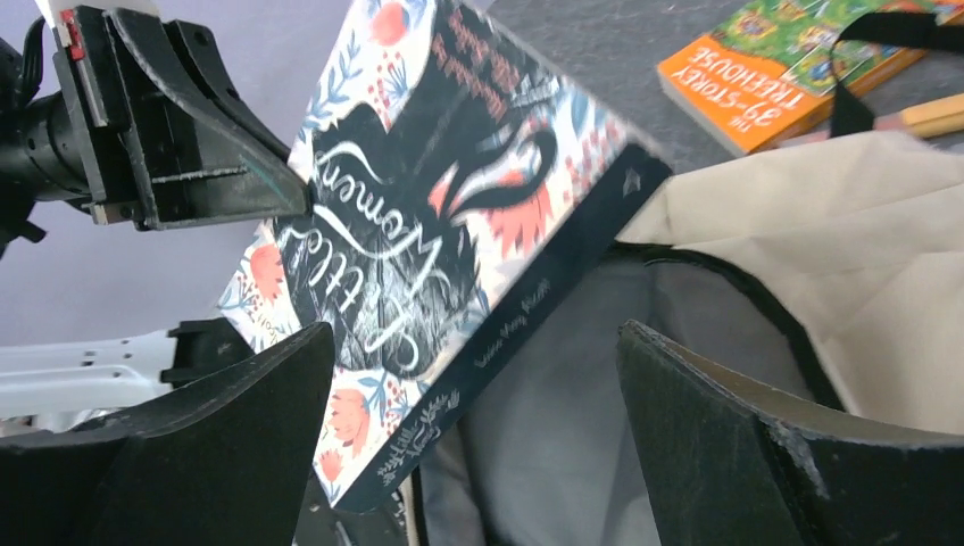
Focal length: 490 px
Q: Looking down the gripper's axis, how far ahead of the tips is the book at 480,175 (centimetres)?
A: approximately 5.0 cm
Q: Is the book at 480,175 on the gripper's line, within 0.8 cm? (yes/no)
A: no
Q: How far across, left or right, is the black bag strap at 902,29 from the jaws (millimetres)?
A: right: 300 mm
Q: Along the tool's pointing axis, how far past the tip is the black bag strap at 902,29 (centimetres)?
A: approximately 27.2 cm
